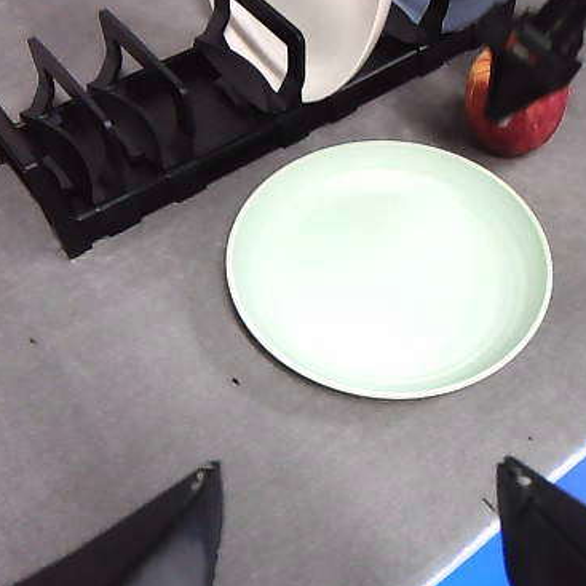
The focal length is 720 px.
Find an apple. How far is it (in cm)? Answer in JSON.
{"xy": [526, 130], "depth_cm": 50.2}
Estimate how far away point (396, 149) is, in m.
0.50
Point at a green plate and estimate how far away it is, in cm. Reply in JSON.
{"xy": [390, 269], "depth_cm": 47.0}
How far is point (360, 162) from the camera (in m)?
0.50
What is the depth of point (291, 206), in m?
0.49
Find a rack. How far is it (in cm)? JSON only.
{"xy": [138, 141], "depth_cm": 50.7}
